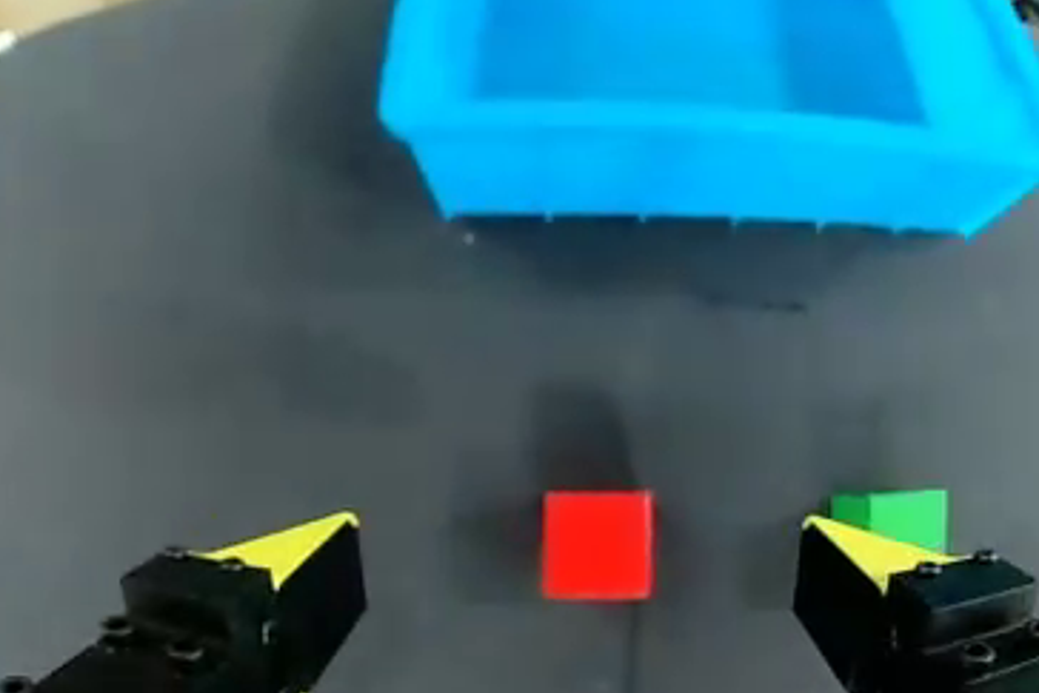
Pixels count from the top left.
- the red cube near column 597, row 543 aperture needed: 3.1 centimetres
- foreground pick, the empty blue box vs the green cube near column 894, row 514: the green cube
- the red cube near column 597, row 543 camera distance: 16.0 centimetres
